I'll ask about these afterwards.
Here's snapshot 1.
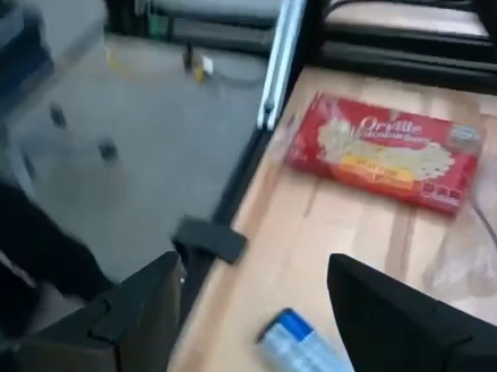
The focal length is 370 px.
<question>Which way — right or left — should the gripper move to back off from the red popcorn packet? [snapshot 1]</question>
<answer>left</answer>
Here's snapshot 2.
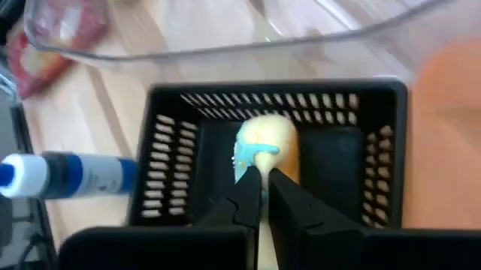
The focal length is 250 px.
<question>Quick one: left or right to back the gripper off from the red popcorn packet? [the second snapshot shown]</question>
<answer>right</answer>
